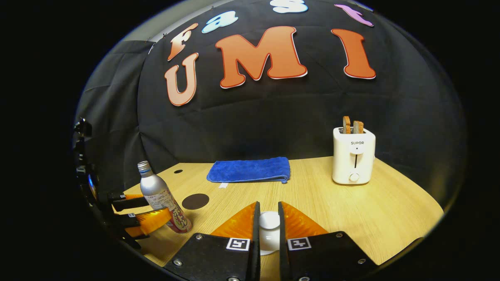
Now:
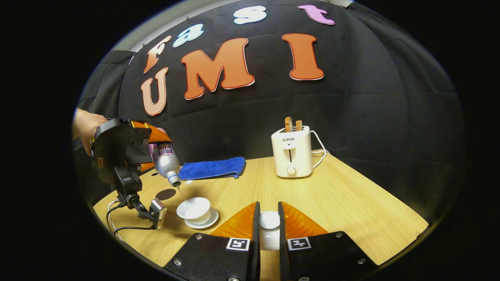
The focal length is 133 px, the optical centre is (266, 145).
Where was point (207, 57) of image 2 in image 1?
[249, 42]
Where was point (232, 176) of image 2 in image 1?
[280, 180]
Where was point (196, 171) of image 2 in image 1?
[233, 172]
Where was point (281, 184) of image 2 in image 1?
[339, 191]
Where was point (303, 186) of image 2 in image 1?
[363, 194]
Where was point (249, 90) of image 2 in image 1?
[299, 82]
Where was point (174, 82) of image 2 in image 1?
[206, 69]
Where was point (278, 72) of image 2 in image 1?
[331, 67]
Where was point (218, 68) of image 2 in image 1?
[264, 55]
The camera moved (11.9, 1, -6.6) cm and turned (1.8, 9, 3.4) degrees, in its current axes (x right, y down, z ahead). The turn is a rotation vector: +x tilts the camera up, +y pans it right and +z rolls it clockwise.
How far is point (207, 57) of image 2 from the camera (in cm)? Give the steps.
Match in image 1: (249, 42)
Lens distortion: too large to triangulate
Estimated depth ~ 46.9 cm
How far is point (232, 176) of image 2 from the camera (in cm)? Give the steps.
Match in image 1: (280, 180)
Lens distortion: too large to triangulate
Estimated depth ~ 50.3 cm
